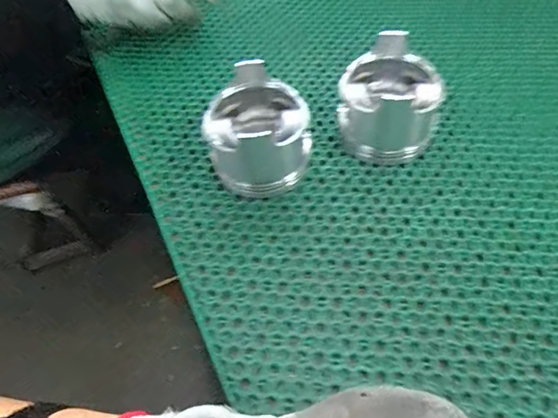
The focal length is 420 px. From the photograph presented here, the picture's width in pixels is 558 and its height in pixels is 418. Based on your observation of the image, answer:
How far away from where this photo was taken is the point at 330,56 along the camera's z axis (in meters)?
0.473

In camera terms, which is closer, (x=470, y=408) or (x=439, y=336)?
(x=470, y=408)

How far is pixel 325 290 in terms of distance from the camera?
31.5 cm

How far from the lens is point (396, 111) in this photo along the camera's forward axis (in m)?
0.336

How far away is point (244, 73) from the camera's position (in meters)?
0.352

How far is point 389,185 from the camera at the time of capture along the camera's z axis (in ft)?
1.190

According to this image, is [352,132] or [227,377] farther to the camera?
[352,132]

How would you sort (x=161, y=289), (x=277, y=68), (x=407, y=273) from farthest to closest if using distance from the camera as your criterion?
(x=161, y=289), (x=277, y=68), (x=407, y=273)

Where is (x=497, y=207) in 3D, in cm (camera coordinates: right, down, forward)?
(18.3, -0.2, 34.0)

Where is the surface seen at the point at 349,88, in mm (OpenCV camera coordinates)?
(62, -105, 360)

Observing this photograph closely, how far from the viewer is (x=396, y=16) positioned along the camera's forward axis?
1.651 ft

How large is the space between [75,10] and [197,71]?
14.2 centimetres

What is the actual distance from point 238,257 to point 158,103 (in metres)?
0.210

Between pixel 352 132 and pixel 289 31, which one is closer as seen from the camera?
pixel 352 132

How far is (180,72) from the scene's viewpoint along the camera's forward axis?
1.573ft

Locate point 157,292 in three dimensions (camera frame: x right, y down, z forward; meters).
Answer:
(-0.158, 0.110, 0.550)

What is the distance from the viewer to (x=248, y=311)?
0.310 metres

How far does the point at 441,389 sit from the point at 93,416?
0.698 ft

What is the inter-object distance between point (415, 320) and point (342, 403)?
0.135 meters

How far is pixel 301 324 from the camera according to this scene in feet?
0.991

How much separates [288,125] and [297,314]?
0.503ft

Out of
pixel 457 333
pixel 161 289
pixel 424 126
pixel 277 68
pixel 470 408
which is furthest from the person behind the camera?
pixel 161 289

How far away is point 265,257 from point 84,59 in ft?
1.291
